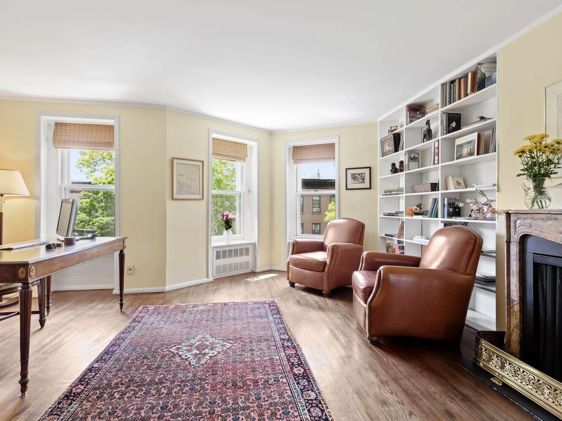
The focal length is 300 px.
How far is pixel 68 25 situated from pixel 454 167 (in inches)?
143

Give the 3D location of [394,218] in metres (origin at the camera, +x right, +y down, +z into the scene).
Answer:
(1.65, 0.12, 4.39)

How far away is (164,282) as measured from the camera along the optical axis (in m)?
4.03

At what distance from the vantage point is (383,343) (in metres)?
2.46

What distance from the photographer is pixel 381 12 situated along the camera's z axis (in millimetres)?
2074

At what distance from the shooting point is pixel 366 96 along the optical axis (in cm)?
363

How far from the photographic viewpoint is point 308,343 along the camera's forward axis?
247 cm

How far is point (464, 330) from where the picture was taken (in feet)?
9.06

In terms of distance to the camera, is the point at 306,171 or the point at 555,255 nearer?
the point at 555,255

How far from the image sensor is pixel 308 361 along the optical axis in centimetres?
216

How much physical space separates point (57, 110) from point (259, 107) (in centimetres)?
248

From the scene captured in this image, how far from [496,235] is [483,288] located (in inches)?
20.6

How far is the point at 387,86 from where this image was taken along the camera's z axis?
3.38m

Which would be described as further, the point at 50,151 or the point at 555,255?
the point at 50,151

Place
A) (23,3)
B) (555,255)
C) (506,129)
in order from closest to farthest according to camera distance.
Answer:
(555,255) → (23,3) → (506,129)

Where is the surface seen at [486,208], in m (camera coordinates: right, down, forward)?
(1.84, -0.02, 2.69)

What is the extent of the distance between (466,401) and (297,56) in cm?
277

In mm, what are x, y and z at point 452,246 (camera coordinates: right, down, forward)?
(1396, 294, 2458)

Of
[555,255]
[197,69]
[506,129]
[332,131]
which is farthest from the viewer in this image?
[332,131]

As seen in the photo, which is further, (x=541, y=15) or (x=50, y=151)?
(x=50, y=151)

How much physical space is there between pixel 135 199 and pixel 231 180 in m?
1.61

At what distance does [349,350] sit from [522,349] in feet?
3.62

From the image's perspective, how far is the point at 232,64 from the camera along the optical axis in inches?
112
